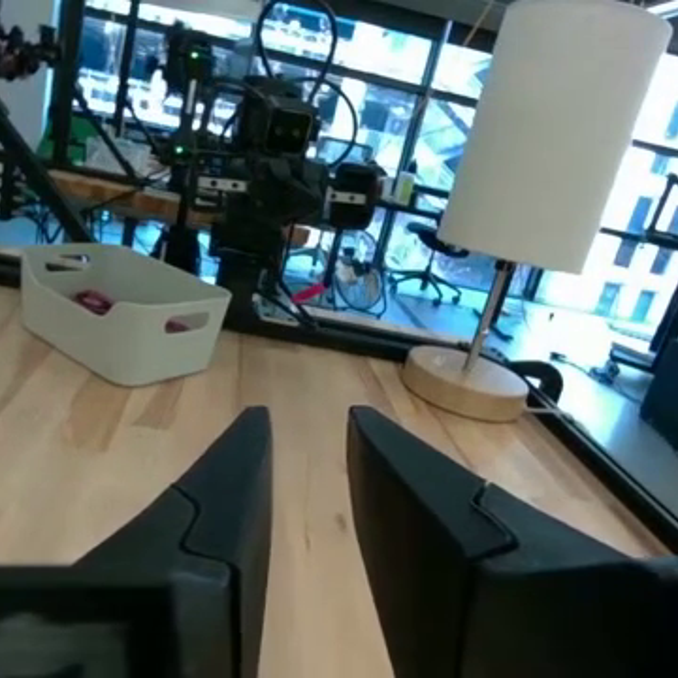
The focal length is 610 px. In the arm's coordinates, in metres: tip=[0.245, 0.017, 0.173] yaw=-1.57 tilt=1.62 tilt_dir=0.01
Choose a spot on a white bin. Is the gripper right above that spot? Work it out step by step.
White bin: at (127, 309)
Where the gripper would land: below the picture
Error right in the picture ~ -0.111 m
Error up in the picture ~ 0.407 m
Picture right, in the arm's axes = (cos(yaw), sin(yaw)) = (cos(-1.57), sin(-1.57)) = (0.001, -1.000)
Picture up, in the arm's axes = (-sin(yaw), cos(yaw)) = (1.000, 0.001)
Move = error right * picture right + error up * picture up = -0.111 * (0.001, -1.000) + 0.407 * (1.000, 0.001) = (0.407, 0.111) m
Goal = tip + move = (0.245, 0.017) + (0.407, 0.111) = (0.652, 0.128) m
Length of the move = sqrt(0.407**2 + 0.111**2) = 0.422 m
Lined up (within 0.02 m)? 0.422 >= 0.02, so no
